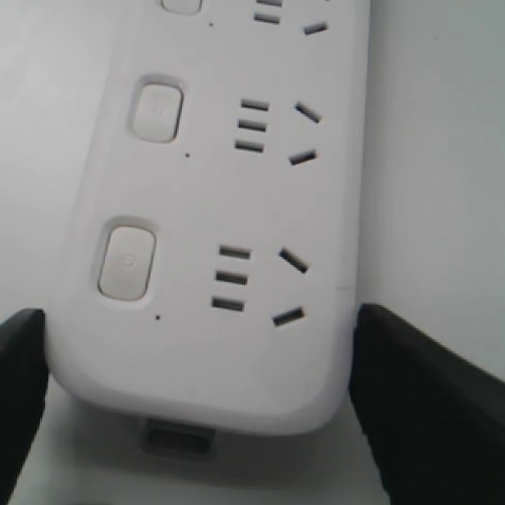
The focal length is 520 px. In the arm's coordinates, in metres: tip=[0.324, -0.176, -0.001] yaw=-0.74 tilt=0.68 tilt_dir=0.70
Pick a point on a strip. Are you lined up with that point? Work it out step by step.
Strip: pixel (207, 348)
Spot straight below the gripper: (201, 367)
Offset right in the picture ~ 0.001 m
Offset up in the picture ~ 0.003 m
Picture right, in the arm's axes = (cos(yaw), sin(yaw)) = (cos(-0.74), sin(-0.74)) = (0.738, -0.674)
Picture up, in the arm's axes = (-sin(yaw), cos(yaw)) = (0.674, 0.738)
Move = offset right * picture right + offset up * picture up = 0.001 * (0.738, -0.674) + 0.003 * (0.674, 0.738) = (0.003, 0.002) m
Target = tip + move = (0.324, -0.176) + (0.003, 0.002) = (0.327, -0.174) m
Distance to move = sqrt(0.003**2 + 0.002**2) = 0.004 m
Lined up (within 0.02 m)? 0.004 < 0.02, so yes
